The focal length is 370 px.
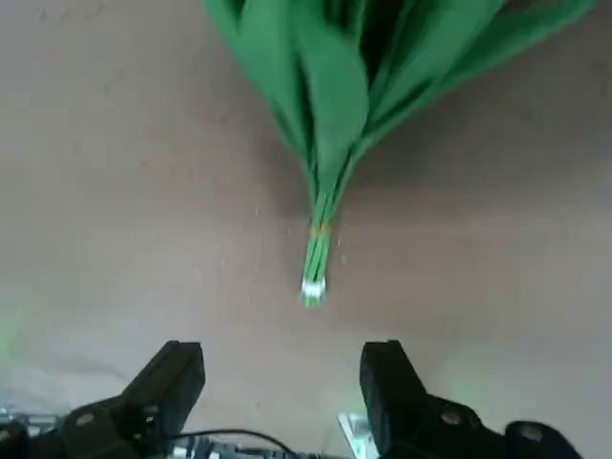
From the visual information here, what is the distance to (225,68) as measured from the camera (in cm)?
19.7

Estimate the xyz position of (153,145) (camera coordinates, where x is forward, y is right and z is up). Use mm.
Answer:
(243, -103, 58)

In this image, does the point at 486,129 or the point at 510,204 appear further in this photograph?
the point at 510,204

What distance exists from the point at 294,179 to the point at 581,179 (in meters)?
0.170

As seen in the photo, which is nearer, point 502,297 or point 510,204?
point 510,204

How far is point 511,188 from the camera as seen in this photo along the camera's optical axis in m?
0.222

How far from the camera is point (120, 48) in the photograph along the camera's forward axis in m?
0.199

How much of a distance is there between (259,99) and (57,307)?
1.330 ft

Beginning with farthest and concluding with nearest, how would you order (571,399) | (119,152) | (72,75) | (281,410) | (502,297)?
(281,410) → (571,399) → (502,297) → (119,152) → (72,75)

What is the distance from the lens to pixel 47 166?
0.900 ft

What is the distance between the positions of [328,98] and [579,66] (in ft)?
0.446

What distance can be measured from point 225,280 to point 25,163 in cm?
18.0

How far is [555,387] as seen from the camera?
393 millimetres

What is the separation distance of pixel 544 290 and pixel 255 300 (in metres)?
0.248

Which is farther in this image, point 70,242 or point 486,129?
point 70,242

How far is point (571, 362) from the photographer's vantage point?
352mm

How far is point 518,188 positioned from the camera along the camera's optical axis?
8.71 inches

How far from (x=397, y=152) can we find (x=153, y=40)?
0.479ft

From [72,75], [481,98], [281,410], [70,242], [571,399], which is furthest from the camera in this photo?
[281,410]

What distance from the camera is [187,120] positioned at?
0.225 m

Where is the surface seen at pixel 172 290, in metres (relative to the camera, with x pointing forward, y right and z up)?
(0.374, -0.138, -0.057)

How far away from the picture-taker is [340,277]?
0.313m

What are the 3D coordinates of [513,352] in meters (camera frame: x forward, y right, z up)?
(0.354, 0.198, -0.115)
